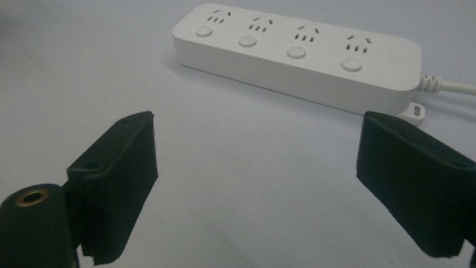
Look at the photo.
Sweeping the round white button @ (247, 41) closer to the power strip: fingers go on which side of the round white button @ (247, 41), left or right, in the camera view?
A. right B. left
B
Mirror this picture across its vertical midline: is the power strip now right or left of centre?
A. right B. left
B
